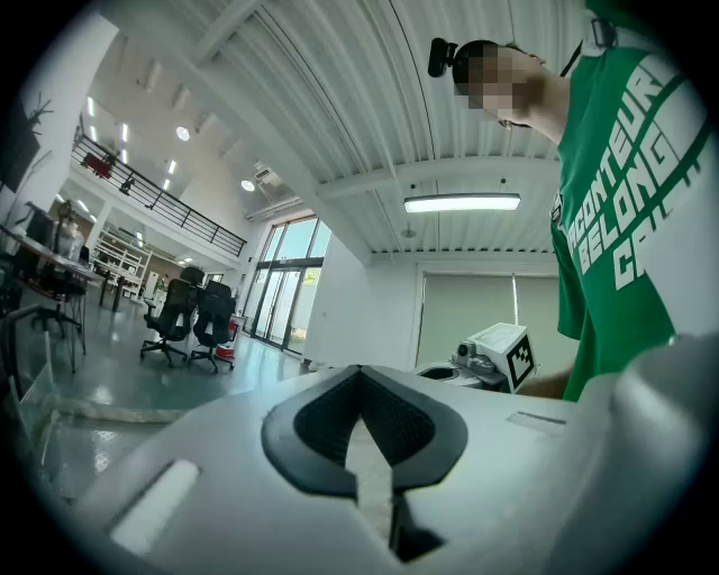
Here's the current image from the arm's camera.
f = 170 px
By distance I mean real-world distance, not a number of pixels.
the spot at pixel (345, 327) to the spot at pixel (401, 173) straight line: 2.8 m
the spot at pixel (319, 267) to the spot at pixel (471, 180) straight line: 3.9 m
depth at the spot at pixel (401, 173): 1.5 m
depth of the spot at pixel (319, 256): 4.7 m
camera range to the spot at pixel (321, 156): 1.5 m
the spot at pixel (345, 327) depth value: 3.3 m
the spot at pixel (246, 258) camera distance: 5.9 m
